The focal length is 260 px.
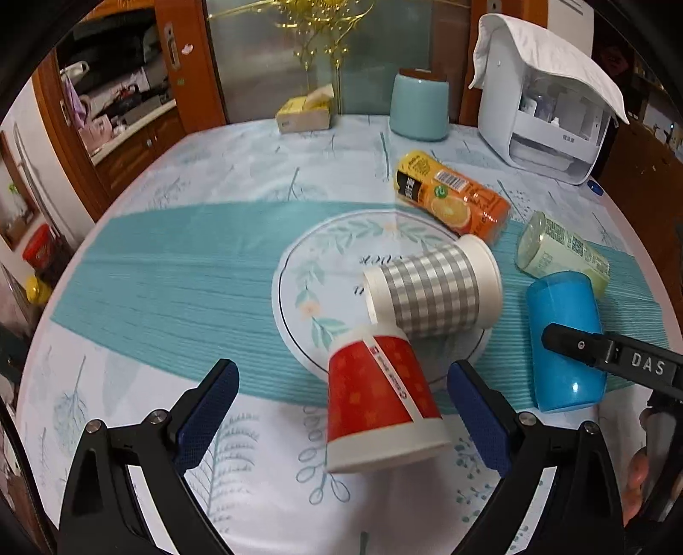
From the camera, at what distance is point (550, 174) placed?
0.362 metres

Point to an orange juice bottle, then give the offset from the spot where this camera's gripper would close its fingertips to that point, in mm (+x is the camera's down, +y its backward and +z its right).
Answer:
(453, 200), offset (-122, -99, 111)

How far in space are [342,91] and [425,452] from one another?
0.680m

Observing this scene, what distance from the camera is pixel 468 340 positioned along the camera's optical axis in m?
0.195

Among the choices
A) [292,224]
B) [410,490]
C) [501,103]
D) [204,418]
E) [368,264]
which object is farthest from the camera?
[501,103]

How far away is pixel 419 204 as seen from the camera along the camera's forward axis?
0.274m

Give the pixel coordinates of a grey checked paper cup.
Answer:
[436,294]

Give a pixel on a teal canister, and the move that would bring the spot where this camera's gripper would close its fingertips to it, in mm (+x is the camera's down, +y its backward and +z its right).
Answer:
(421, 108), offset (-350, -232, 142)

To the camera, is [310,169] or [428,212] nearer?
[428,212]

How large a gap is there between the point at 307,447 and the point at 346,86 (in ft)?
2.229

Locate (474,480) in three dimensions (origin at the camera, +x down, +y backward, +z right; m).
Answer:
(0.134, -0.130, 0.095)

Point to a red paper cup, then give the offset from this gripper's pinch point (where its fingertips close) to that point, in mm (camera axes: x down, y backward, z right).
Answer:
[376,397], offset (16, 14, 18)

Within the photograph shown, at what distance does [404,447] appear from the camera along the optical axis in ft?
0.314

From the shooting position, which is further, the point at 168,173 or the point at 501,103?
the point at 168,173

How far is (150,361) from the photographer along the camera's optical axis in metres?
0.190

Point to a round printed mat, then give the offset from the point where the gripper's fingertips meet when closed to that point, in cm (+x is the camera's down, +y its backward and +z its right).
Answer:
[316, 277], offset (-4.6, -10.7, -2.1)

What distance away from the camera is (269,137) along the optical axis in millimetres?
448

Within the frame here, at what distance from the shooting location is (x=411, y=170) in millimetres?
254

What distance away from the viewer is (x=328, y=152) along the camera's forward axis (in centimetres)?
38.6

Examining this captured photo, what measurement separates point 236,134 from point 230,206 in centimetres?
30.7

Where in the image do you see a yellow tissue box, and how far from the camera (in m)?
[305, 112], 0.417 m

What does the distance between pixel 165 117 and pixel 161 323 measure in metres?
1.683

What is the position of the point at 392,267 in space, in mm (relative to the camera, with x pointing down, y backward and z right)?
(-15, -169, 35)
